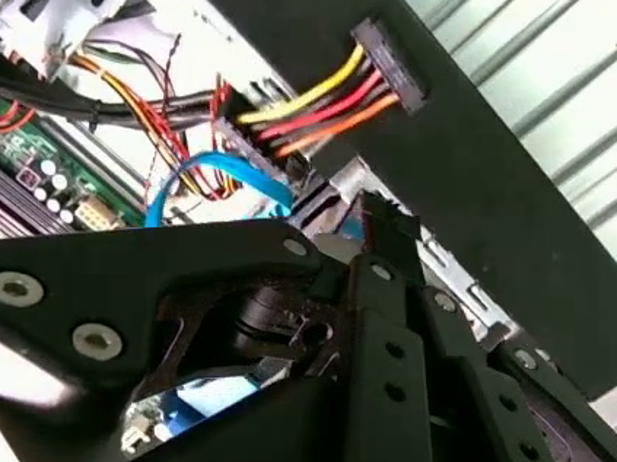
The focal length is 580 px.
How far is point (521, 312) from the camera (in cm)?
18.8
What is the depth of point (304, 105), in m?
0.153
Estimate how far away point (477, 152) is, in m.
0.162
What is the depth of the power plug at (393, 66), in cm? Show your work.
Physical size ~ 2.4 cm
Opposite edges: (363, 22), (420, 105)
Size in the image = sqrt((420 - 363)**2 + (105 - 22)**2) = 101 px
Depth = focal length * physical size / size in the image = 580 * 2.4 / 101 = 13.8 cm
